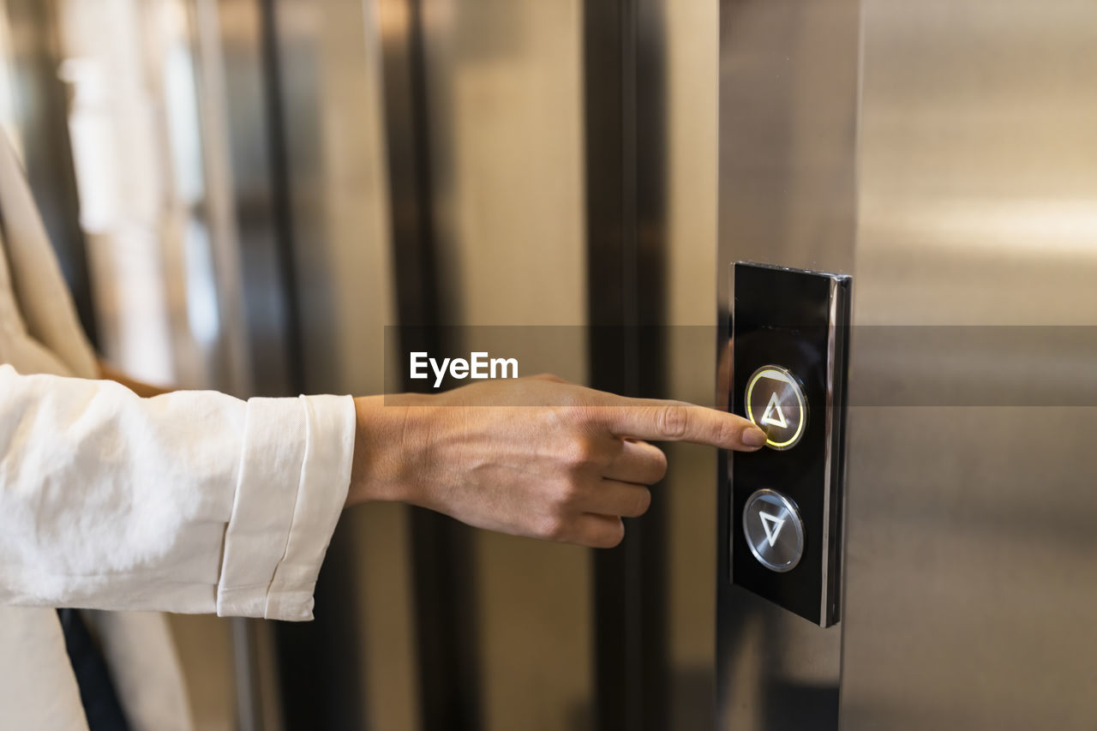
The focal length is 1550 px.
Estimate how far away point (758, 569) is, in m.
0.819
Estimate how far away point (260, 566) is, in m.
0.896
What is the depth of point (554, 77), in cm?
117.5
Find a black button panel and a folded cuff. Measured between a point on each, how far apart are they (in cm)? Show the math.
Black button panel: pixel (794, 430), depth ≈ 77.7 cm
Folded cuff: pixel (285, 504), depth ≈ 88.3 cm
Offset in the image plane ≈ 27.7 cm
Depth offset = 88.3 - 77.7 = 10.6 cm
Straight-line distance = sqrt(offset in the image plane^2 + depth offset^2) = sqrt(27.7^2 + 10.6^2) = 29.7 cm
